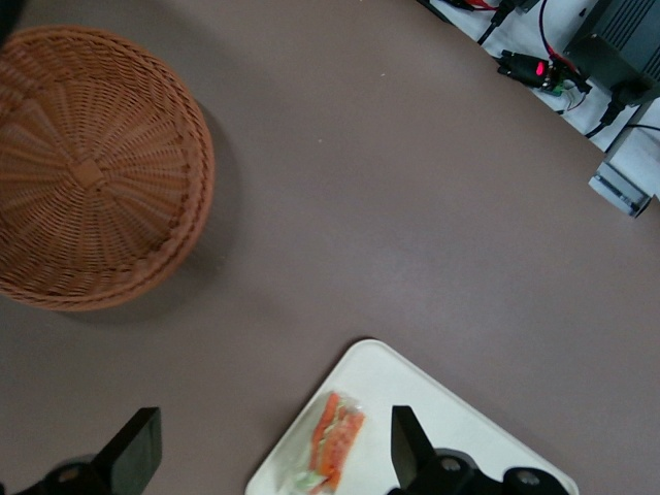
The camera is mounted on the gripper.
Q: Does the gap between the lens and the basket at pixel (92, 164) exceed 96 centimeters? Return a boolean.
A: false
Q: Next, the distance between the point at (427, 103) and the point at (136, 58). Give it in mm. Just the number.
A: 330
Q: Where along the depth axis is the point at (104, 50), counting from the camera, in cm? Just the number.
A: 41.5
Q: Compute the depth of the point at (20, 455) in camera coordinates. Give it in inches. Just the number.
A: 18.3
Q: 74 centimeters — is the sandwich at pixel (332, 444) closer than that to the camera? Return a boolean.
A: true
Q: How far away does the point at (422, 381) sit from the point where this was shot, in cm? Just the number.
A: 50.1
